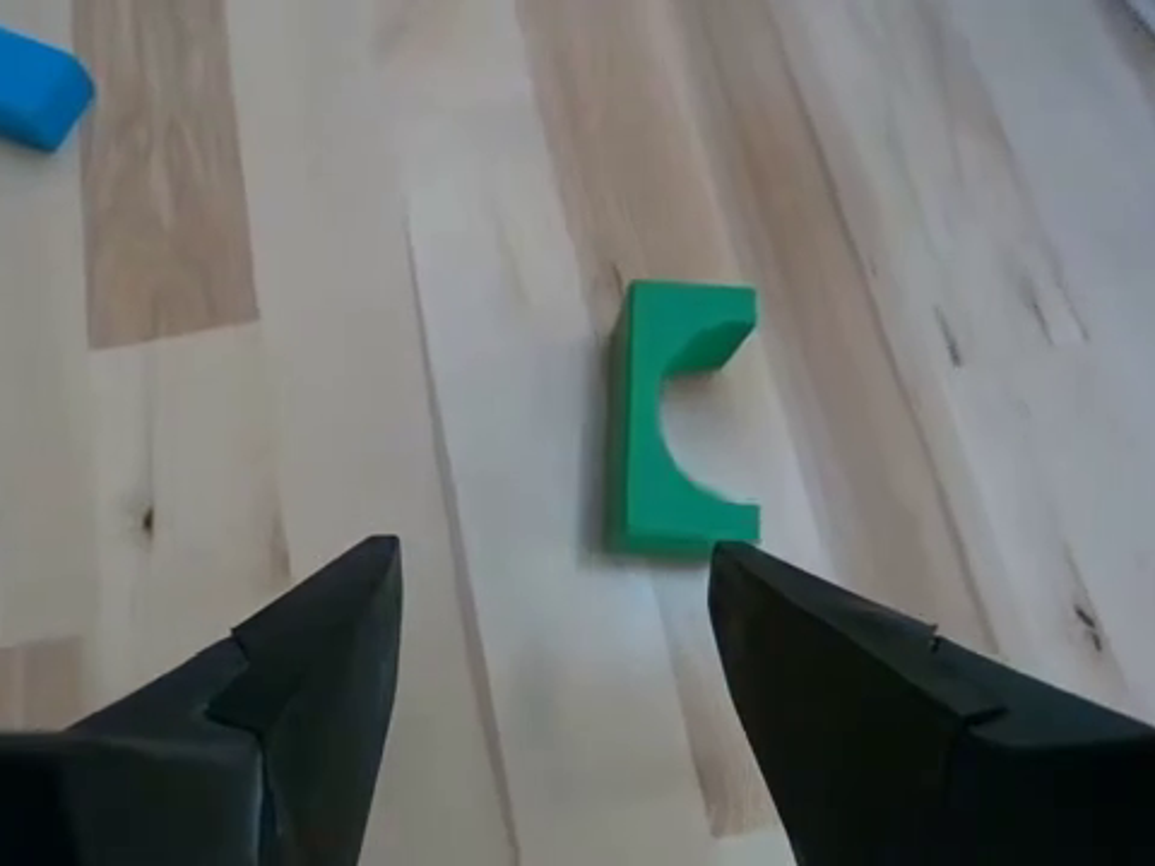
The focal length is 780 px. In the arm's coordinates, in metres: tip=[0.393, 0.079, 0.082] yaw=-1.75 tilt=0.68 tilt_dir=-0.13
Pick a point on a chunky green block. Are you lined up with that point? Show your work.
Chunky green block: pixel (686, 323)
Where the gripper would land if it went straight down: (549, 621)
Error right in the picture ≈ 0.031 m
Error up in the picture ≈ 0.064 m
Picture right, in the arm's axes = (cos(yaw), sin(yaw)) = (cos(-1.75), sin(-1.75)) = (-0.178, -0.984)
Picture up, in the arm's axes = (-sin(yaw), cos(yaw)) = (0.984, -0.178)
Move = error right × picture right + error up × picture up = 0.031 × (-0.178, -0.984) + 0.064 × (0.984, -0.178) = (0.057, -0.042) m
Target = tip + move = (0.393, 0.079) + (0.057, -0.042) = (0.450, 0.037) m
Distance to move = √(0.057² + (-0.042)²) = 0.071 m
Lined up (within 0.02 m)? 0.071 ≥ 0.02, so no
